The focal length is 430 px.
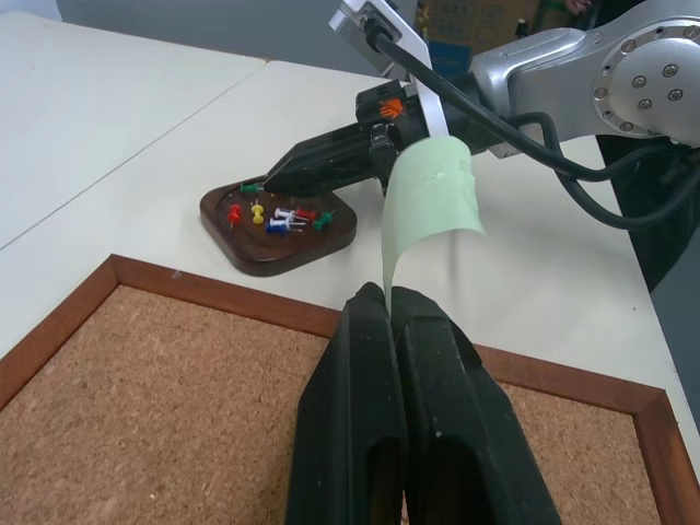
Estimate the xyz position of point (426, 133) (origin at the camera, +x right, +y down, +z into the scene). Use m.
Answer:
(0.040, -0.069, 0.226)

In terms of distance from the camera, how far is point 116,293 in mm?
220

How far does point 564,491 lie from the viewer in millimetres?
163

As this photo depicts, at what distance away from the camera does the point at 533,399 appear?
19.2 cm

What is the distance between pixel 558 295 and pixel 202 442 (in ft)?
0.678

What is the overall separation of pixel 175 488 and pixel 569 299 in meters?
0.225

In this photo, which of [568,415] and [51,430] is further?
[568,415]

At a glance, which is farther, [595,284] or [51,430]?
[595,284]

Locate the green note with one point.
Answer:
[432,201]

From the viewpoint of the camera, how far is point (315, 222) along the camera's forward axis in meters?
0.267

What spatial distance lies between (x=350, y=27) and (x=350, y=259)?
12.8cm

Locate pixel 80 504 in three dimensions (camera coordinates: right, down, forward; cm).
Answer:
(-9.3, 8.3, 14.7)

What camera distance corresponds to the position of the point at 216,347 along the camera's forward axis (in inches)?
7.90

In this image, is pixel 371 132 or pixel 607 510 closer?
pixel 607 510

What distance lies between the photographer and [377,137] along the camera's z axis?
0.224 meters

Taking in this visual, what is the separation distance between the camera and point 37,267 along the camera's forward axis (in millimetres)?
247

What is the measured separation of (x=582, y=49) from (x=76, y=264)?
29.8cm

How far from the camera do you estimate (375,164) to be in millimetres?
234
